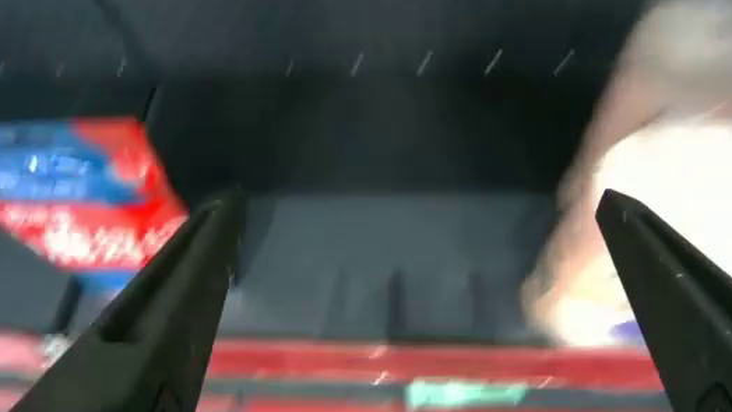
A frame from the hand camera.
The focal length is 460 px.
1. Checking: how far is point x=204, y=106 from the blurred white pack at x=706, y=175 in cm?
Somewhere around 45.9 centimetres.
2. How much more depth does point x=593, y=91 have than the blurred white pack at x=706, y=175 in cm?
Point x=593, y=91 is farther by 27.0 centimetres.
3. Measure point x=580, y=321 to point x=2, y=74, straight line. Use cm.
It comes to 63.8 centimetres.
4. Can you tell me whether point x=580, y=321 or point x=493, y=108 is closer to the camera?
The nearer one is point x=580, y=321.
